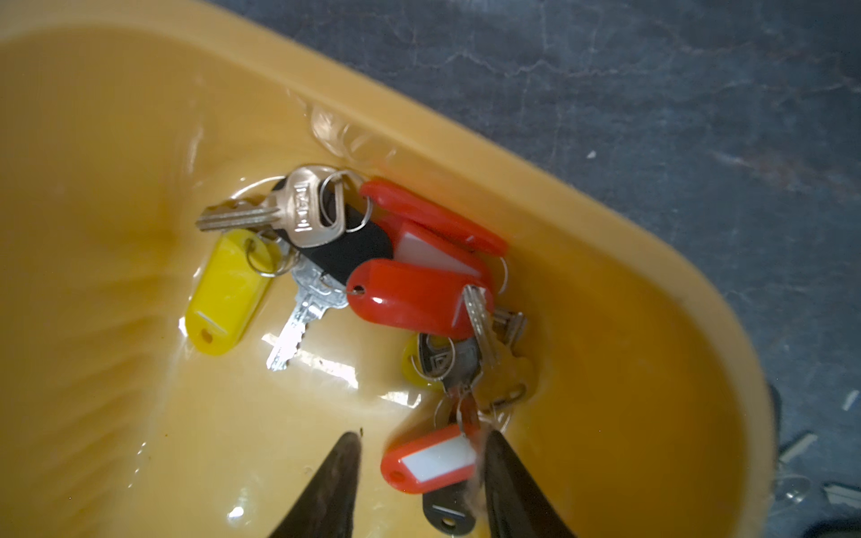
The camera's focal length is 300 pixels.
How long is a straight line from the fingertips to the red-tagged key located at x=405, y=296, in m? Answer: approximately 0.043 metres
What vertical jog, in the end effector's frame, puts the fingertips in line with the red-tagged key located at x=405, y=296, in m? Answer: 0.038 metres up
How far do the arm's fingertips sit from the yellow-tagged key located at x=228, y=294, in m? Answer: approximately 0.080 metres
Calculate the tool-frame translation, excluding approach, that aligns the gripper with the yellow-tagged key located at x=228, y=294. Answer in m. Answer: 0.067 metres to the left, then 0.034 metres up
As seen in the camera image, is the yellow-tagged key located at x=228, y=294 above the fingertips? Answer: yes
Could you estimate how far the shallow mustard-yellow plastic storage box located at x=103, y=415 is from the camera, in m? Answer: approximately 0.110 metres
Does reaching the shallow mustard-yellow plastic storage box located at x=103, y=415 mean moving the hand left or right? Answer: left
